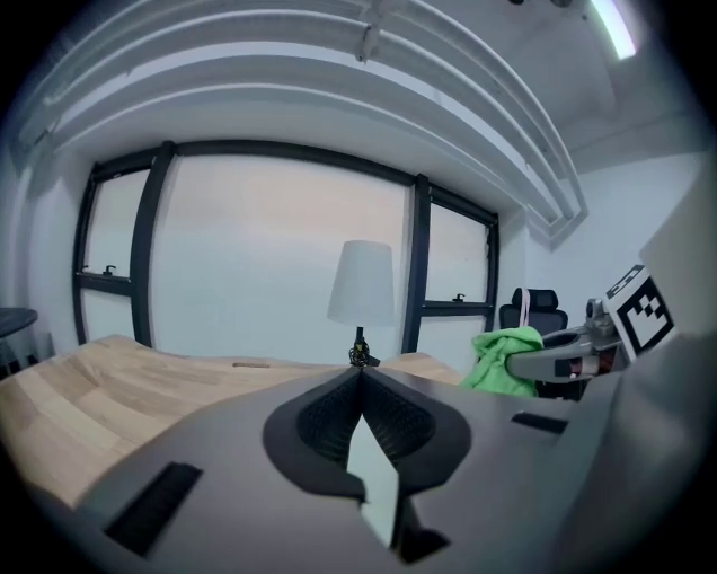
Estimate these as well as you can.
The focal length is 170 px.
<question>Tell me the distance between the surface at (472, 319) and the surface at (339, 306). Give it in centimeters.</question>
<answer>134.6 cm</answer>
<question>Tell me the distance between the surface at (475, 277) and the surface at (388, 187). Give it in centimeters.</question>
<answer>96.8 cm</answer>
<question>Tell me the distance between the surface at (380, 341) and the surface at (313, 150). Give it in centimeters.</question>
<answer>118.8 cm</answer>
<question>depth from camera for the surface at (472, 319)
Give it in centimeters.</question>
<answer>123.4 cm</answer>
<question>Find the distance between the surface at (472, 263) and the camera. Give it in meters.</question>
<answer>1.204 m</answer>
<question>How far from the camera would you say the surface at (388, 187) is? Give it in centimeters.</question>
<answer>99.2 cm</answer>
